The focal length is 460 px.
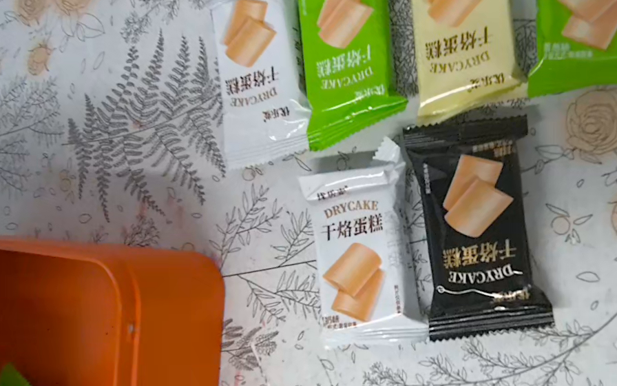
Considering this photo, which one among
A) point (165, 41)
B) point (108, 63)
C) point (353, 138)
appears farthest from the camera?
point (108, 63)

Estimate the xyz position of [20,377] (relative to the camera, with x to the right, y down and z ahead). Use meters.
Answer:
(-0.174, 0.110, 0.340)

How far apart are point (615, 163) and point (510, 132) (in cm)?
4.6

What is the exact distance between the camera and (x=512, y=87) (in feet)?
0.604

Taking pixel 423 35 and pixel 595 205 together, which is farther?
pixel 423 35

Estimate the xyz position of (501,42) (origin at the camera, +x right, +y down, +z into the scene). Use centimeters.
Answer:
(8.2, -6.0, 18.6)

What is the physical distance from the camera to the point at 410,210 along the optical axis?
0.711 feet

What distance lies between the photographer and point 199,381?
256 mm

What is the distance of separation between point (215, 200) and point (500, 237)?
0.163 meters

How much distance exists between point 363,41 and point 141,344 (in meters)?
0.161

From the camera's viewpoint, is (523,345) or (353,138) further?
(353,138)

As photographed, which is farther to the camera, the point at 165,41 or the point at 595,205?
the point at 165,41

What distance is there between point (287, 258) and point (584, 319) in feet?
0.485

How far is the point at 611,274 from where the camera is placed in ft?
0.543

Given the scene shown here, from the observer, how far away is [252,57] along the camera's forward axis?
9.95 inches

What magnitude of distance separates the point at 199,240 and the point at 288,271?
2.35 inches

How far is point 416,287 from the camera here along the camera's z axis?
0.211 meters

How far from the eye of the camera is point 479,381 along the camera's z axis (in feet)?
0.625

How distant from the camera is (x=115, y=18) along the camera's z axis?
332mm

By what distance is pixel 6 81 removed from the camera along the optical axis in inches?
15.04

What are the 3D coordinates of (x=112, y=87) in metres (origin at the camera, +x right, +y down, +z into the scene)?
(-0.113, -0.059, 0.328)

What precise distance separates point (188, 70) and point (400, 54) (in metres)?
0.130

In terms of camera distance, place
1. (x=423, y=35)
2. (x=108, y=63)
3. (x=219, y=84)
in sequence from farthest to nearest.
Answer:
(x=108, y=63) → (x=219, y=84) → (x=423, y=35)
